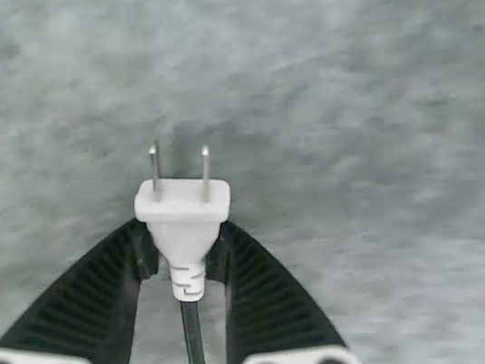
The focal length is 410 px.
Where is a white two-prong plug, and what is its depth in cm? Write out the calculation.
Location: (181, 201)
Edges: (134, 205), (219, 231)
Size in pixels = sqrt((219 - 134)**2 + (231 - 205)**2) = 89 px
Physical size ~ 2.3 cm
Depth = focal length * physical size / size in pixels = 410 * 2.3 / 89 = 10.6 cm
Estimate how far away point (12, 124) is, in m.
0.105
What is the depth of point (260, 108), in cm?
10.1
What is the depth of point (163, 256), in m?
0.118
